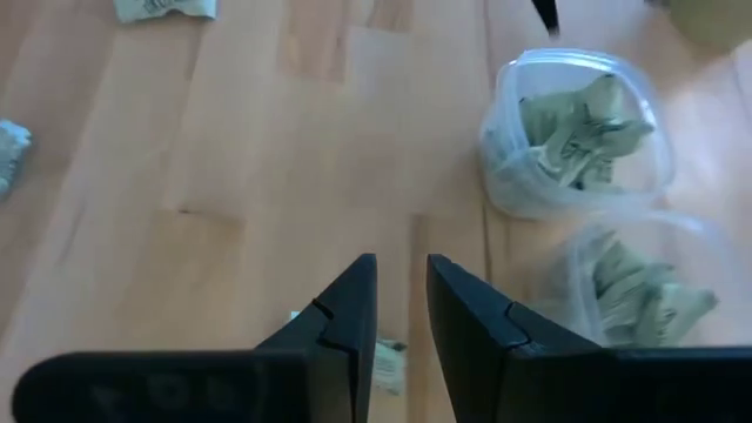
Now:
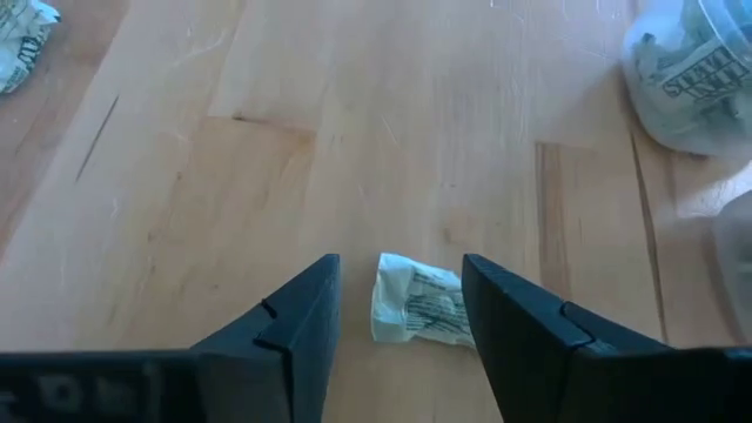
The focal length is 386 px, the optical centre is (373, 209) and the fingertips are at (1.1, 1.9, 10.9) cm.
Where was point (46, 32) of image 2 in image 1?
[21, 152]
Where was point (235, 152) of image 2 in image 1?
[183, 239]
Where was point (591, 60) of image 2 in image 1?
[457, 144]
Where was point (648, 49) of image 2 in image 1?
[490, 143]
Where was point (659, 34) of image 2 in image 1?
[496, 133]
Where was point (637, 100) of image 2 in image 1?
[486, 179]
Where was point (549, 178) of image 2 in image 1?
[419, 243]
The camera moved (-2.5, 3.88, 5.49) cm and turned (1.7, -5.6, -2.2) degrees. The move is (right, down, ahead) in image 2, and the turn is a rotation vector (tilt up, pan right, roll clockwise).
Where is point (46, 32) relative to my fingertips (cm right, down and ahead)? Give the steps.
Same point in image 1: (21, 152)
Lens distortion: small
With the camera's turn undone = (21, 152) rotated by (-1.7, 5.6, 2.2) degrees = (88, 156)
Disparity in y = 156 − 32 = 124 px
Pixels from centre = 156 − 209 = -53 px
Depth = (focal length × move down − pixels from centre × move ahead) / disparity = (386 × 3.88 − (-53) × 5.49) / 124 = (1497.68 − (-290.97)) / 124 = 1788.65 / 124 = 14.4 cm
Right of the camera ≈ -12.4 cm
Down from the camera ≈ -6.7 cm
Offset = (right, down, depth) − fingertips = (-12.4, -6.7, 14.4) − (1.1, 1.9, 10.9) = (-13.5, -8.6, 3.5) cm
Between the fingers? no
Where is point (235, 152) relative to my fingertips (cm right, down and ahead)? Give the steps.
Same point in image 1: (183, 239)
Lens distortion: small
With the camera's turn undone = (183, 239) rotated by (-1.7, 5.6, 2.2) degrees = (226, 243)
Disparity in y = 243 − 152 = 91 px
Pixels from centre = 243 − 209 = 34 px
Depth = (focal length × move down − pixels from centre × move ahead) / disparity = (386 × 3.88 − 34 × 5.49) / 91 = (1497.68 − 186.66) / 91 = 1311.02 / 91 = 14.4 cm
Right of the camera = (x − centre x) × depth / focal length = (235 − 373) × 14.4 / 386 = -5.1 cm
Down from the camera = (y − centre y) × depth / focal length = (152 − 209) × 14.4 / 386 = -2.1 cm
Offset = (right, down, depth) − fingertips = (-5.1, -2.1, 14.4) − (1.1, 1.9, 10.9) = (-6.2, -4.0, 3.5) cm
Between the fingers? no
